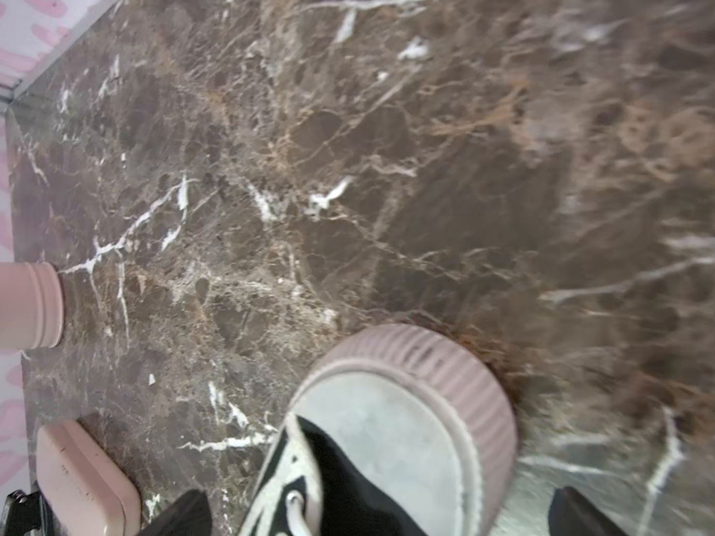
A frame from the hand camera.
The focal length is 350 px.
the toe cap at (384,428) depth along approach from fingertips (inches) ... 1
